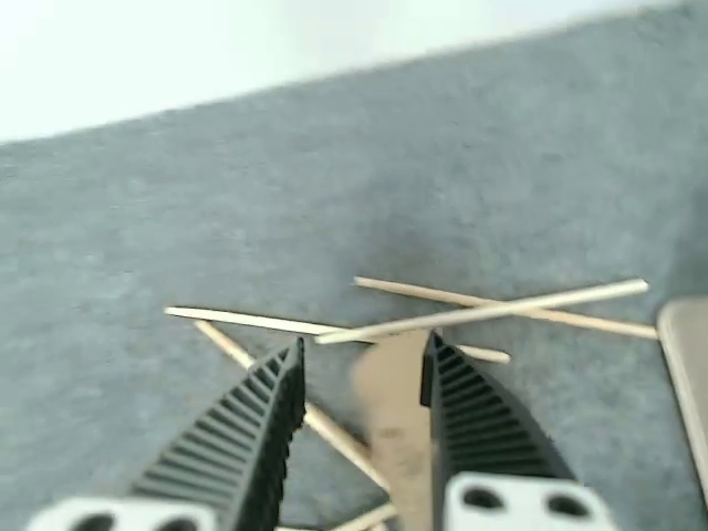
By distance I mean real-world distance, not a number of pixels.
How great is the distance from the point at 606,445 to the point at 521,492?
0.24 metres

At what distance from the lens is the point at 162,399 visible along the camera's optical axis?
26.6cm

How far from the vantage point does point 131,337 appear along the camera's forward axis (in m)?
0.27

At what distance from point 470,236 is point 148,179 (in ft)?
0.60

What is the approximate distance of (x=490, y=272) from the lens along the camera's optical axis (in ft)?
0.93

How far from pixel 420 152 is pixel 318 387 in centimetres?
14.4

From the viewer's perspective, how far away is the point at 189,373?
269 mm

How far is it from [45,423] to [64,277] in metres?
0.08

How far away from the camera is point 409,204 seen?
0.28 meters

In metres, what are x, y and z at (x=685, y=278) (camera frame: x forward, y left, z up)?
(0.283, -0.192, -0.011)

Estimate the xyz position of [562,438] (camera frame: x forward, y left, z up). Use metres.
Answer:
(0.266, -0.116, -0.095)

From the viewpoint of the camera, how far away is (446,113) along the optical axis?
291 millimetres

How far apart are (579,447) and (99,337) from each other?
26.1 cm

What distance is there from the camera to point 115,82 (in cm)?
28.3

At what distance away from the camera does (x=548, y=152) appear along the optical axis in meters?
0.29

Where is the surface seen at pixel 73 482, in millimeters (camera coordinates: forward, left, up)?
(258, 138, -114)

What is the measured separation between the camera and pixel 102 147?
0.28 m

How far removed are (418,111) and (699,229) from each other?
175 mm
